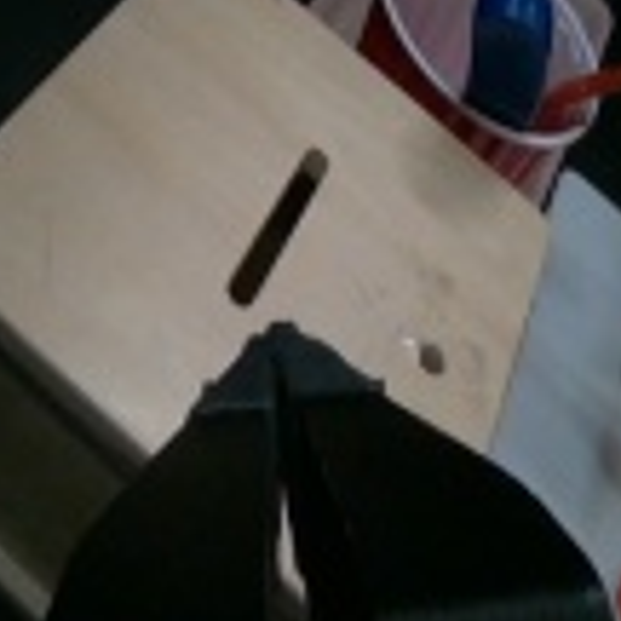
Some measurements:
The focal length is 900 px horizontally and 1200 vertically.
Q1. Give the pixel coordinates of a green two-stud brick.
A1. green two-stud brick not found

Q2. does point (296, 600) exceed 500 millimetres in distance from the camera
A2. no

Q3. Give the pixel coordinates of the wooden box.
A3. (238, 209)

